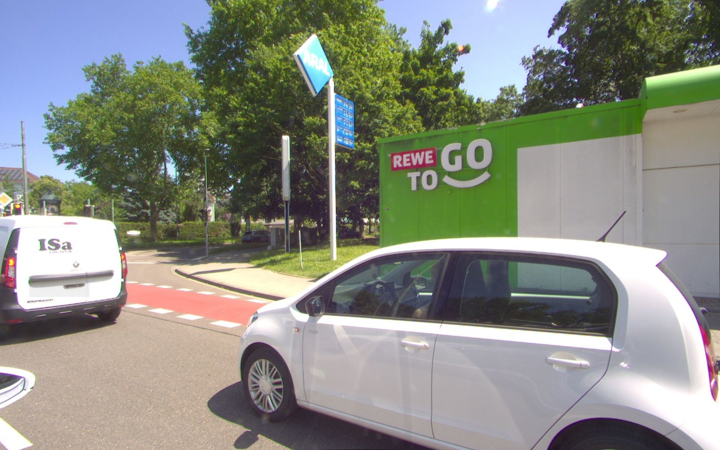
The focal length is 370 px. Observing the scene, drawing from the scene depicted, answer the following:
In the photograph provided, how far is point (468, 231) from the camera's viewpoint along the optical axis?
8.99 meters

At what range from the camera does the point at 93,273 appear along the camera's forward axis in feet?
19.1

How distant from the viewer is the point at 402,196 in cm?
996

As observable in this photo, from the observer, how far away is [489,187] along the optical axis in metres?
8.71

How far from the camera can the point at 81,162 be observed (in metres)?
36.3

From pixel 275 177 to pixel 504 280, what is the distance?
2170cm

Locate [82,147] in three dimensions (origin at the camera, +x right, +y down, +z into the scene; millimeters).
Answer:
(-27614, -8026, 36574)

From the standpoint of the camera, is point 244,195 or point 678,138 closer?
point 678,138

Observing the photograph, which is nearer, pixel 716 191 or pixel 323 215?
pixel 716 191

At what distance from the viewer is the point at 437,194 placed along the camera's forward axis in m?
9.41

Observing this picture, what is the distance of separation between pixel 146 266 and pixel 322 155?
9687mm

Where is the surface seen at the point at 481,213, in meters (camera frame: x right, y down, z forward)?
(2.89, -0.42, 8.82)

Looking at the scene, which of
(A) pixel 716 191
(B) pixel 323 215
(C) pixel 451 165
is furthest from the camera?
(B) pixel 323 215

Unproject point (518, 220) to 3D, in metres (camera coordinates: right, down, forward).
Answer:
(3.58, -0.24, 8.38)

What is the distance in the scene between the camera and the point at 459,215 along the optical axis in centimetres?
914

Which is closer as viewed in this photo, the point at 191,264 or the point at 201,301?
the point at 201,301

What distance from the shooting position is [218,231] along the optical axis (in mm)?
63386

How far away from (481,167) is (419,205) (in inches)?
72.3

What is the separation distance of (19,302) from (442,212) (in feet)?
26.8

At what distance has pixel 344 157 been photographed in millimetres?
16634

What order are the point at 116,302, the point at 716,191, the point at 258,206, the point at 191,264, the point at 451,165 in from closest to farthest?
1. the point at 116,302
2. the point at 716,191
3. the point at 451,165
4. the point at 191,264
5. the point at 258,206

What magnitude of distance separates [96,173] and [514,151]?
4540cm

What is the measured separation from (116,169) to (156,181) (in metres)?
6.37
